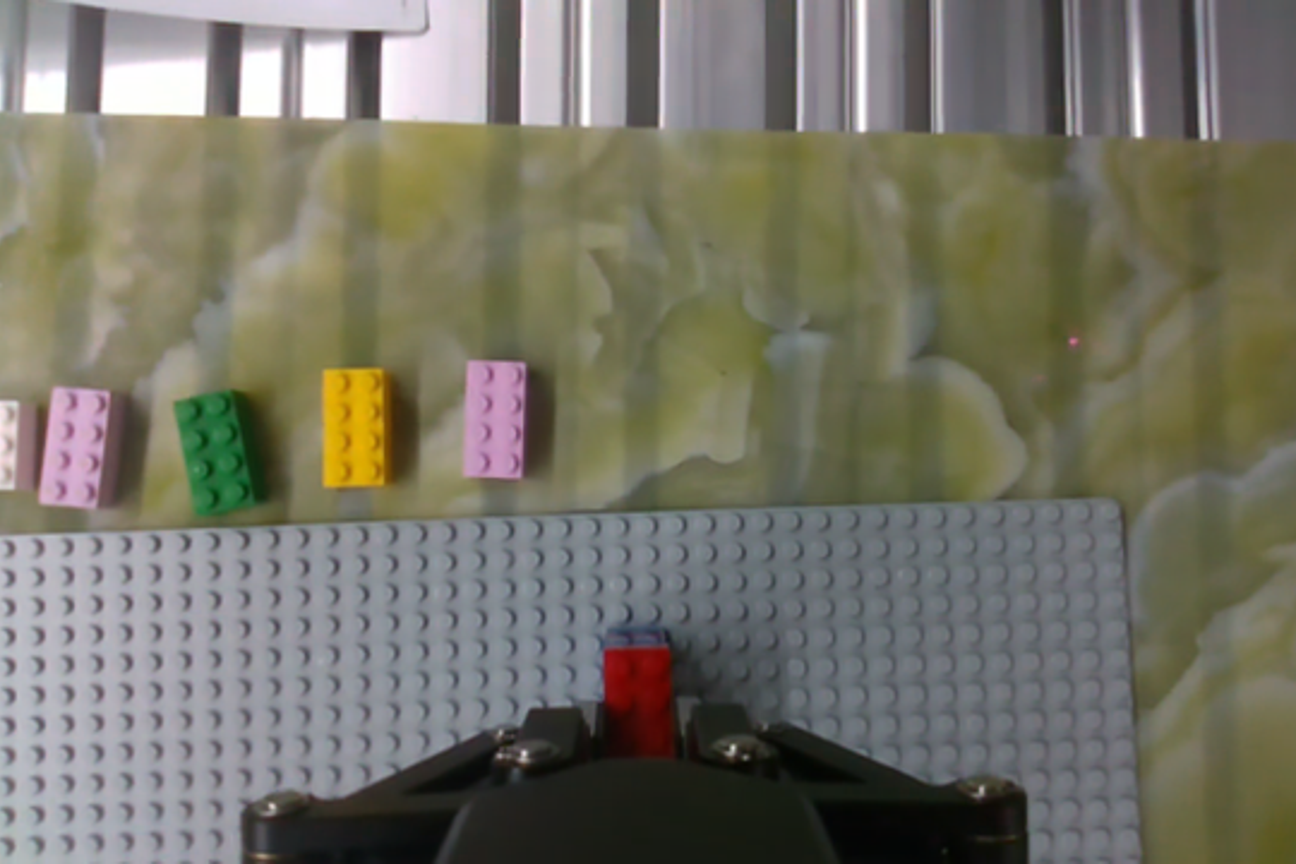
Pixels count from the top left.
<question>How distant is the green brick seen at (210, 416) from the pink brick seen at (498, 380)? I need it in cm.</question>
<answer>It's about 7.7 cm.</answer>
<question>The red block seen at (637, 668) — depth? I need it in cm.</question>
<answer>The camera is 23.4 cm from the red block seen at (637, 668).</answer>
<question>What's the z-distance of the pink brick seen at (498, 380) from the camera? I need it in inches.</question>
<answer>The pink brick seen at (498, 380) sits about 11.5 in away.</answer>
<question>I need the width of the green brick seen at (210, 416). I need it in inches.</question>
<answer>The green brick seen at (210, 416): about 0.7 in.</answer>
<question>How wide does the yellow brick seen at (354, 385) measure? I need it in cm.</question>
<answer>About 1.7 cm, judging by the image.</answer>
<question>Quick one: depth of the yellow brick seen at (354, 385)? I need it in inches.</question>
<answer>About 11.5 in from the camera.</answer>
